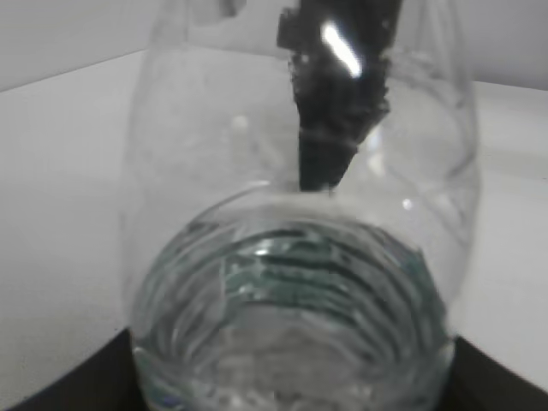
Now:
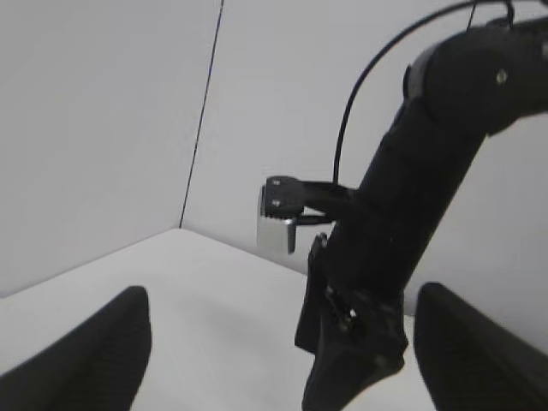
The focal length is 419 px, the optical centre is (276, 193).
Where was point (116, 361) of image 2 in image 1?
on the gripper
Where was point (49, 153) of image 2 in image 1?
out of view
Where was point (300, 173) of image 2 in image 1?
out of view
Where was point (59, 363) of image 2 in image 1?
on the gripper
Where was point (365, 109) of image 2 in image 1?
out of view
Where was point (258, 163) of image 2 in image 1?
out of view
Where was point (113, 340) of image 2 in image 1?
on the gripper
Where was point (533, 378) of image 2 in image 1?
on the gripper
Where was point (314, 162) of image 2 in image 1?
out of view
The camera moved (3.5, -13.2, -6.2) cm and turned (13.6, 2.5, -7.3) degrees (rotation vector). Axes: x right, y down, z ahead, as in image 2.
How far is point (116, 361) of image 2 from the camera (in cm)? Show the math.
Same point in image 1: it moves with the camera, so can't triangulate
Estimated depth ~ 9.7 cm
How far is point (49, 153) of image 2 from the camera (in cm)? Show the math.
Same point in image 1: out of view, so can't triangulate
Estimated depth ~ 46.2 cm
